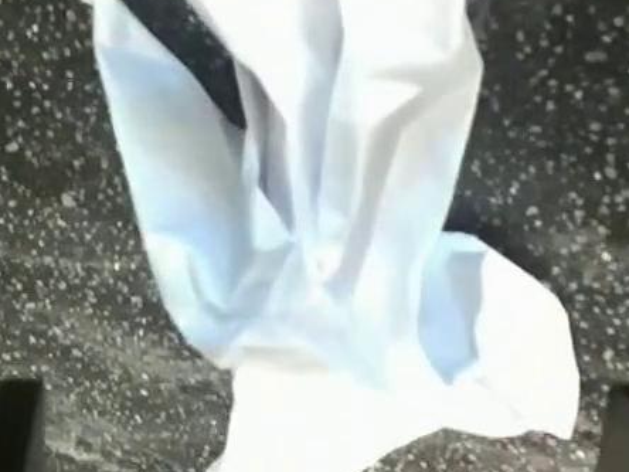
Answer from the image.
From where the picture was taken, the point at (514, 321) is about 9.3 inches away.
As for the point at (71, 377) and the point at (530, 271), the farther away is the point at (71, 377).
The distance from the camera to the point at (106, 207) comes out to 10.4 inches.
The scene depth at the point at (516, 319) is 9.3 inches.
